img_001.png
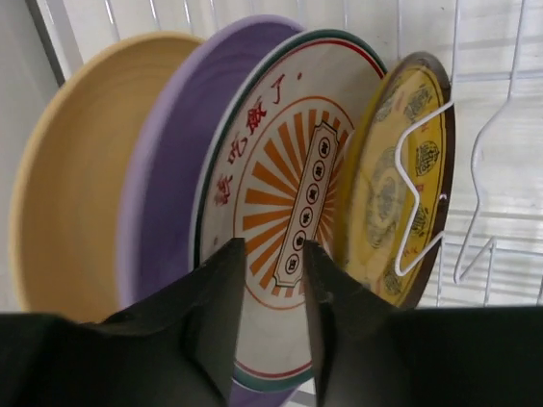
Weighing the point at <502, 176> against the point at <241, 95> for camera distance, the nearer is the point at <241, 95>.
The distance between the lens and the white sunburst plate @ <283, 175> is 18 cm.
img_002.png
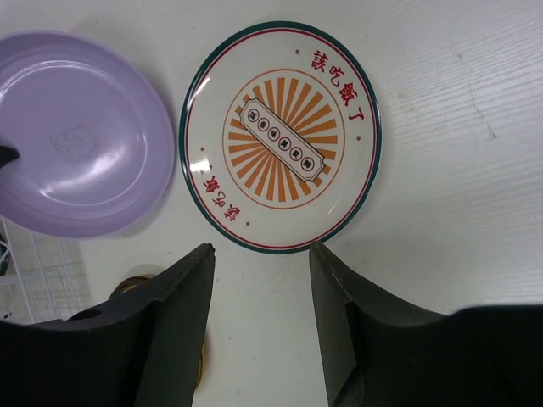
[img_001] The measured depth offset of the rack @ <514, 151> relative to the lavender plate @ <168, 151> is 10 cm.
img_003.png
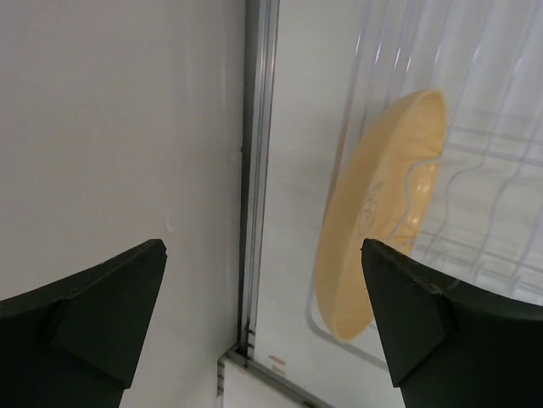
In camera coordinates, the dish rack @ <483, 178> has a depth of 31 cm.
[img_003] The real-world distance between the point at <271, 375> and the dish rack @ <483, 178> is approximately 43 cm.
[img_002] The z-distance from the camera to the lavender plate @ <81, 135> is 33 cm.
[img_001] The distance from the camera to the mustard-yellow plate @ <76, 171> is 17 cm.
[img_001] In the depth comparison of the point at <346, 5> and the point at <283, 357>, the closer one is the point at <283, 357>.
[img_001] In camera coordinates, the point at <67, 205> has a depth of 17 cm.
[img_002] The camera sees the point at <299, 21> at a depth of 26 cm.
